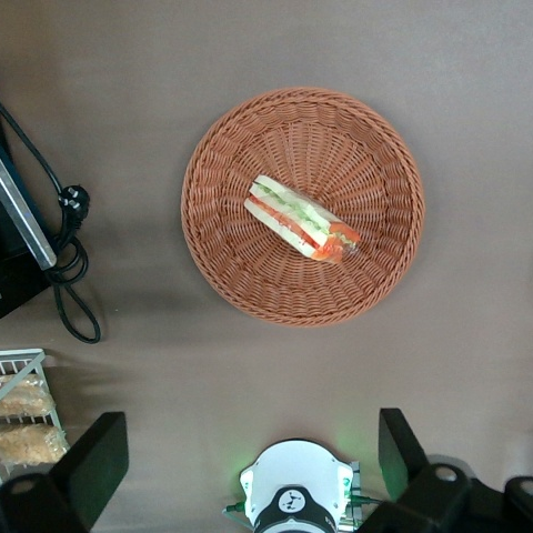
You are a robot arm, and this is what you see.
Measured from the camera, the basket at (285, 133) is 53.0 cm away.
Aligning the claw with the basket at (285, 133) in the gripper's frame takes 1.5 cm to the left and 15.9 cm up.
